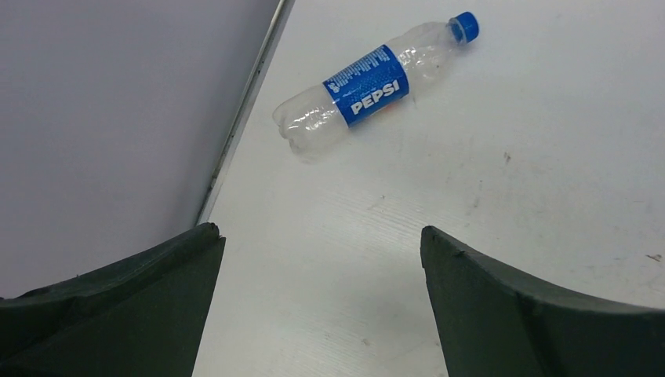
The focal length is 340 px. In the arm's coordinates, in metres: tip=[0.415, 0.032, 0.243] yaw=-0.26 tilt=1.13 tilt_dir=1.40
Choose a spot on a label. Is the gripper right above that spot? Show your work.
Label: pixel (368, 86)
Going straight down, the gripper lands at: (369, 256)
Error right in the picture ~ 0.009 m
Error up in the picture ~ 0.166 m
Picture right, in the arm's axes = (cos(yaw), sin(yaw)) = (cos(-0.26), sin(-0.26)) = (0.966, -0.257)
Picture up, in the arm's axes = (-sin(yaw), cos(yaw)) = (0.257, 0.966)
Move = error right * picture right + error up * picture up = 0.009 * (0.966, -0.257) + 0.166 * (0.257, 0.966) = (0.051, 0.158) m
New position = tip + move = (0.415, 0.032) + (0.051, 0.158) = (0.466, 0.190) m
Distance to move = sqrt(0.051**2 + 0.158**2) = 0.166 m
Lined up (within 0.02 m)? 0.166 >= 0.02, so no
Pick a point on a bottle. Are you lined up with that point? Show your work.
Bottle: pixel (400, 68)
Going straight down, the gripper lands at: (369, 256)
Error right in the picture ~ 0.042 m
Error up in the picture ~ 0.182 m
Picture right, in the arm's axes = (cos(yaw), sin(yaw)) = (cos(-0.26), sin(-0.26)) = (0.966, -0.257)
Picture up, in the arm's axes = (-sin(yaw), cos(yaw)) = (0.257, 0.966)
Move = error right * picture right + error up * picture up = 0.042 * (0.966, -0.257) + 0.182 * (0.257, 0.966) = (0.087, 0.165) m
New position = tip + move = (0.415, 0.032) + (0.087, 0.165) = (0.502, 0.197) m
Distance to move = sqrt(0.087**2 + 0.165**2) = 0.187 m
Lined up (within 0.02 m)? 0.187 >= 0.02, so no
